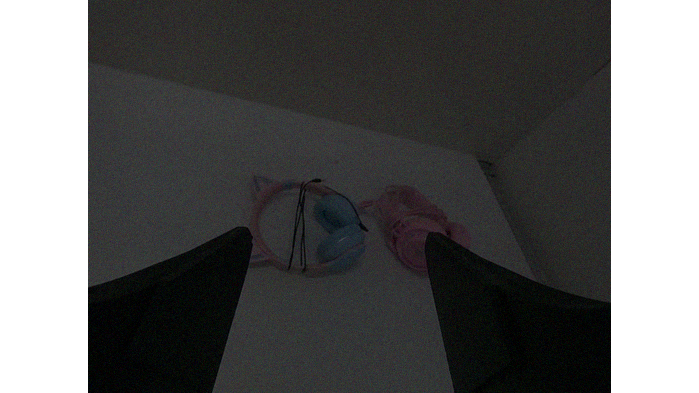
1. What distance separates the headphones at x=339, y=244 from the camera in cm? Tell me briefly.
54.0 cm, roughly.
